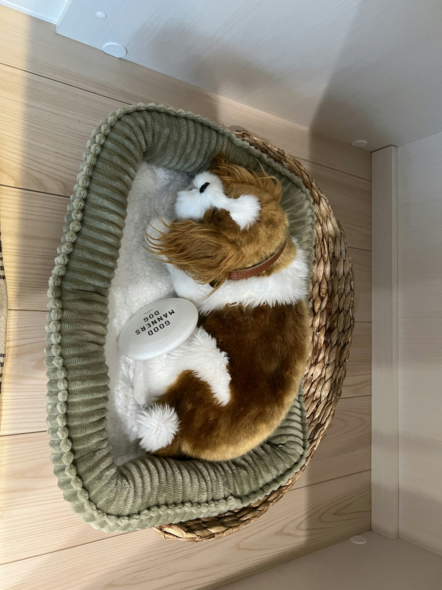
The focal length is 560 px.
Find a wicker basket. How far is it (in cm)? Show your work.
Location: (321, 348)
Opposite edges: (244, 525), (327, 201)
Size in the image = sqrt((327 - 244)^2 + (525 - 201)^2) = 334 px
Actual size: about 35.7 cm
Depth = focal length * actual size / size in the image = 560 * 35.7 / 334 = 59.9 cm
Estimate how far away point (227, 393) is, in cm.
48.0
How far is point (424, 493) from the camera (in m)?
0.704
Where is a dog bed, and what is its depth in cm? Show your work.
Location: (88, 334)
Opposite edges: (141, 104), (147, 525)
Size in the image = sqrt((147 - 141)^2 + (525 - 104)^2) = 421 px
Actual size: about 34.4 cm
Depth = focal length * actual size / size in the image = 560 * 34.4 / 421 = 45.8 cm
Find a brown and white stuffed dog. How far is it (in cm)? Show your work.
Location: (232, 318)
Opposite edges: (211, 459), (244, 169)
Size in the image = sqrt((244 - 211)^2 + (459 - 169)^2) = 292 px
Actual size: about 25.2 cm
Depth = focal length * actual size / size in the image = 560 * 25.2 / 292 = 48.3 cm
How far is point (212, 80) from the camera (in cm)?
57.6
